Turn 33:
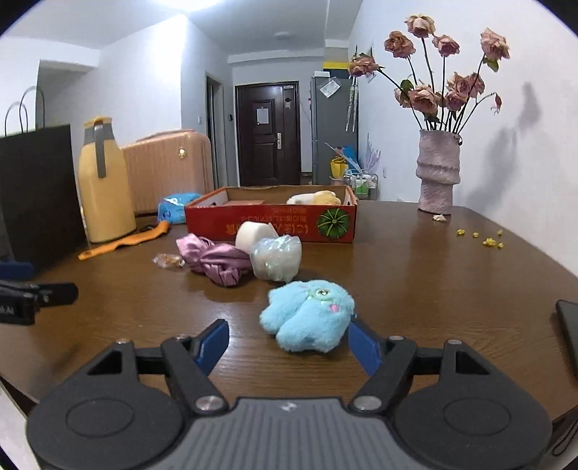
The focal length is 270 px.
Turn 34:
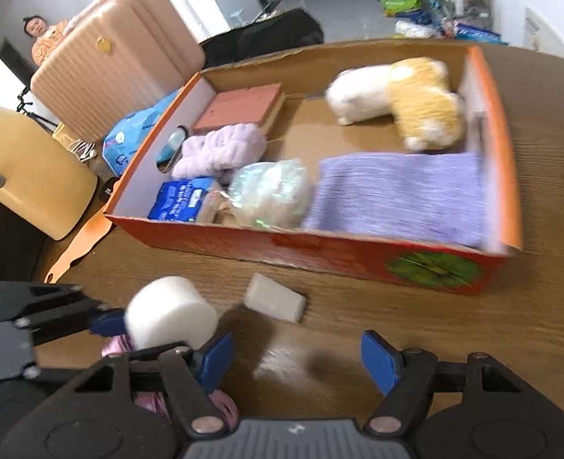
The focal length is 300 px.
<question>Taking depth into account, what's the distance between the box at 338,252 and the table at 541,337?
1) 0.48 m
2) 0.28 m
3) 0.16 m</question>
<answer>3</answer>
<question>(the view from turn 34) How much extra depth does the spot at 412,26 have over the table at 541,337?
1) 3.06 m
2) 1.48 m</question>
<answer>2</answer>
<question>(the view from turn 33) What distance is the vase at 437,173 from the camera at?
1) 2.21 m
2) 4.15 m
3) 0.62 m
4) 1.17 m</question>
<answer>3</answer>
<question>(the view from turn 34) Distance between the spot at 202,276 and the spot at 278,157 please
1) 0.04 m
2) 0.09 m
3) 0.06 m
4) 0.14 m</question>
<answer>4</answer>
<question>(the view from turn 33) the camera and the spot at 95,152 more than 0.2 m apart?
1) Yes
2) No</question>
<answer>1</answer>
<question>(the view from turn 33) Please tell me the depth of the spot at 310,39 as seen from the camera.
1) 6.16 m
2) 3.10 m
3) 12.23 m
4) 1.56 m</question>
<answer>2</answer>
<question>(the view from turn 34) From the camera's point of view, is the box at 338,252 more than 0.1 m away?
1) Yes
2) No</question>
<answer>1</answer>
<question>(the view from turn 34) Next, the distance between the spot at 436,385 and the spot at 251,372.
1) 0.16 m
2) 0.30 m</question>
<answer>1</answer>
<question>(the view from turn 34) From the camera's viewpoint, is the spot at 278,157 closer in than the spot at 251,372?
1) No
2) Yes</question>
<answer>1</answer>
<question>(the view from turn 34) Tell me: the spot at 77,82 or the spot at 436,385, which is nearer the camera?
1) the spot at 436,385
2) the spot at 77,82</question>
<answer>1</answer>
